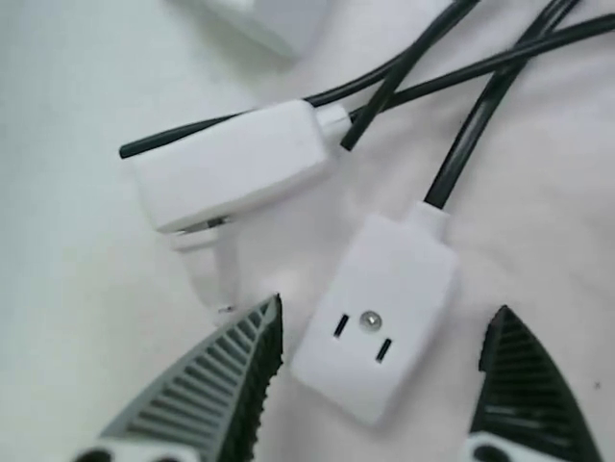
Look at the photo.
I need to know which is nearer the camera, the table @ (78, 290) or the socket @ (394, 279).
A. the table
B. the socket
B
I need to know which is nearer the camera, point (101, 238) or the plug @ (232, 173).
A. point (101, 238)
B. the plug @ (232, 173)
B
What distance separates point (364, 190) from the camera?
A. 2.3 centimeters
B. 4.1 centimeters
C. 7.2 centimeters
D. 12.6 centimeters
D
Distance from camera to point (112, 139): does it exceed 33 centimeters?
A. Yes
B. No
B
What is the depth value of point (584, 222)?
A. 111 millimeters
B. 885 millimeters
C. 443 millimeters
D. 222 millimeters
A
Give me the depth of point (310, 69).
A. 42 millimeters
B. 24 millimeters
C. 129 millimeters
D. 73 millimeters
C
